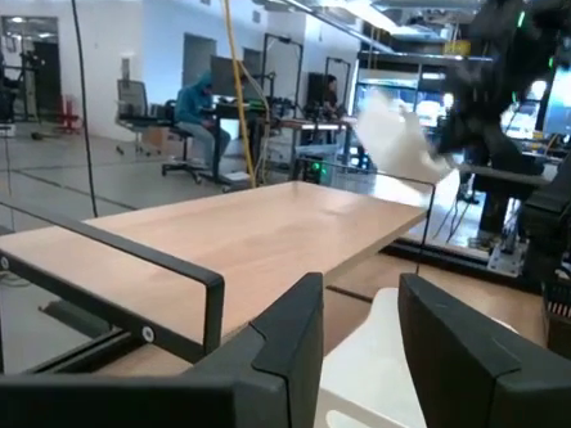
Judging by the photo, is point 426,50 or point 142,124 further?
point 142,124

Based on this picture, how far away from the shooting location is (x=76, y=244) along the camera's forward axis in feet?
0.950

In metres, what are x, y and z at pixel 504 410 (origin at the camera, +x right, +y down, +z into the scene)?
(0.029, 0.026, 0.052)

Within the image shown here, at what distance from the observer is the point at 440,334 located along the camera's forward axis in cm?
7.3

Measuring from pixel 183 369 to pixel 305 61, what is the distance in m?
4.778

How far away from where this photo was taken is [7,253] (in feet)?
0.890

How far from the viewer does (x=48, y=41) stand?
485.4 centimetres

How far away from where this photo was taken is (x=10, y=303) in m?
2.116

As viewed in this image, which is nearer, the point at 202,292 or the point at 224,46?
the point at 202,292

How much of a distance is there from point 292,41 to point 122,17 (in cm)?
203.4

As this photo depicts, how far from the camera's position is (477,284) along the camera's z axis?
68.3 cm

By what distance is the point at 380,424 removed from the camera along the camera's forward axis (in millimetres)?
258

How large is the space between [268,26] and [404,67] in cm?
160.2

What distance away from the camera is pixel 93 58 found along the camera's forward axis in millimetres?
5171

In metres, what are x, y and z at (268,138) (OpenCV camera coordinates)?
(-0.181, -0.833, 4.637)

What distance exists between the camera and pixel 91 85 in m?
5.249

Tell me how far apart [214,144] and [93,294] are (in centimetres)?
455.7

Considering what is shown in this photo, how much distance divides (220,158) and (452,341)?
15.595ft

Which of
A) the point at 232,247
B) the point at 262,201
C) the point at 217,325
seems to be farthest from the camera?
the point at 262,201

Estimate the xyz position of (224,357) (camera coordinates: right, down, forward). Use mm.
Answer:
(-9, 22, 64)

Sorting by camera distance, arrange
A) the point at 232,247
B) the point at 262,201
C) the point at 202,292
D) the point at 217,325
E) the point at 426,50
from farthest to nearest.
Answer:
the point at 426,50
the point at 262,201
the point at 232,247
the point at 202,292
the point at 217,325

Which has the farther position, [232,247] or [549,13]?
[549,13]

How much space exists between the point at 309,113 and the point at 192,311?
4626 mm
